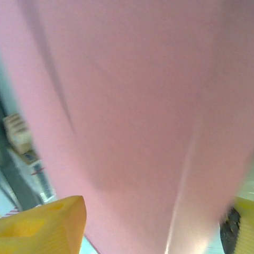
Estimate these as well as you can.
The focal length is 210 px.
Q1. Lining up with the box at (149, 105) — what's the left/right and up/down move for the gripper?
A: 0cm to the left, 4cm down
B: 0cm to the left, 4cm up
A1. B

Q2. remaining end effector advance to the box at (149, 105)? A rough figure will do.
A2. 3cm.

